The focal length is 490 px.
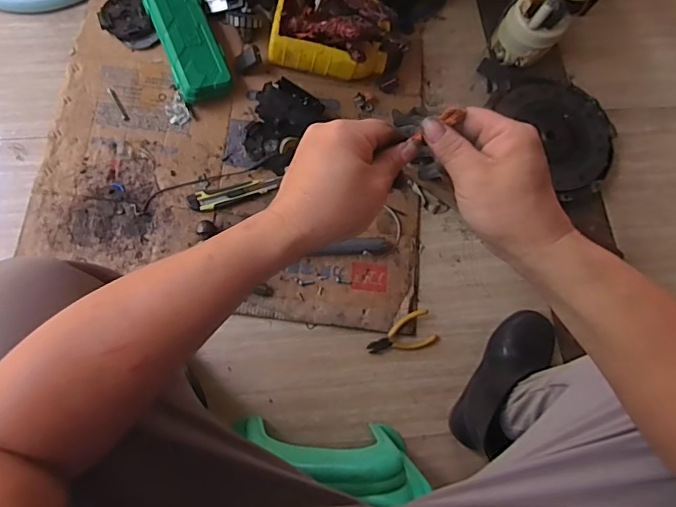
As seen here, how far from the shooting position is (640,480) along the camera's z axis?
1.402 feet

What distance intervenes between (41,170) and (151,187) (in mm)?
205

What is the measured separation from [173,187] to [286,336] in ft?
1.093

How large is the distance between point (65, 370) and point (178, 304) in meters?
0.073

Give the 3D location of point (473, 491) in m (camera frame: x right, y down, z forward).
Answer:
(0.115, 0.208, 0.483)

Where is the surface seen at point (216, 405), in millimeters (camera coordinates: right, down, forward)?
(-200, 238, 796)

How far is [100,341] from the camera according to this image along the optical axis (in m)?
0.287

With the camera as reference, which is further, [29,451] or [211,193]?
[211,193]

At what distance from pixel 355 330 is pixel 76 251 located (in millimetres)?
503

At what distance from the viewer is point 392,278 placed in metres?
0.873

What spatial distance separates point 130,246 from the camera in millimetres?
821

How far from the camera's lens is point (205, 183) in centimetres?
85.8

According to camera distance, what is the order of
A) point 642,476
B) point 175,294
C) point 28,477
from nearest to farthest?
point 28,477
point 175,294
point 642,476

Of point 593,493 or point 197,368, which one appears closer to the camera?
point 593,493

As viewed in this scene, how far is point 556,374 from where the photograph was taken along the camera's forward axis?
0.618 meters

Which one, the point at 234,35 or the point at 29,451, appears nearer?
the point at 29,451

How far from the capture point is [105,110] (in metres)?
0.855

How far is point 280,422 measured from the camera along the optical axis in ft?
2.670

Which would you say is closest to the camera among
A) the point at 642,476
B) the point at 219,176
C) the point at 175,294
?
the point at 175,294

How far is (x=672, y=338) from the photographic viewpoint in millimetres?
338

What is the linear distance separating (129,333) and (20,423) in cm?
7.2

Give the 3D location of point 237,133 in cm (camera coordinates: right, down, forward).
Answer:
(-19.3, -23.0, 88.2)

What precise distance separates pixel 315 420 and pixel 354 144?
59.8 centimetres
